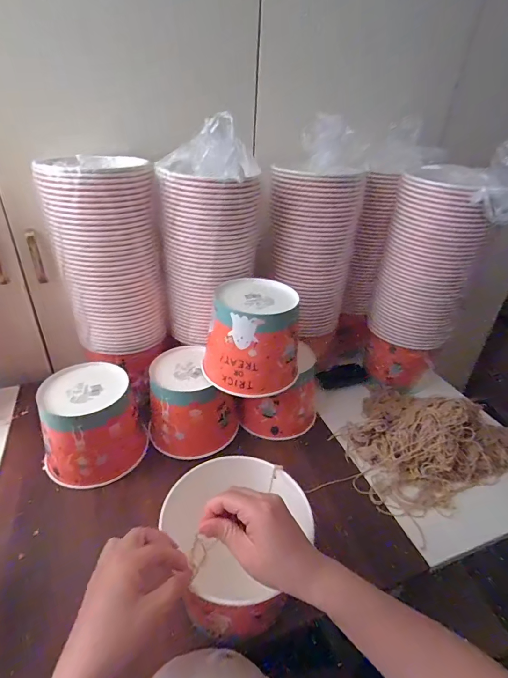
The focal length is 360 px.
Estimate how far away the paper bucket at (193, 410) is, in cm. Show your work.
Edge pixels: (194, 345), (193, 460)
True size: about 20.2 cm
Size in pixels = sqrt((194 - 193)^2 + (460 - 345)^2) = 115 px
Distance = focal length * true size / size in pixels = 360 * 20.2 / 115 = 63.2 cm
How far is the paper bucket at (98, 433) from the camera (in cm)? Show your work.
Edge pixels: (91, 362), (91, 488)
True size: about 20.2 cm
Size in pixels = 488 - 362 = 126 px
Distance = focal length * true size / size in pixels = 360 * 20.2 / 126 = 57.7 cm
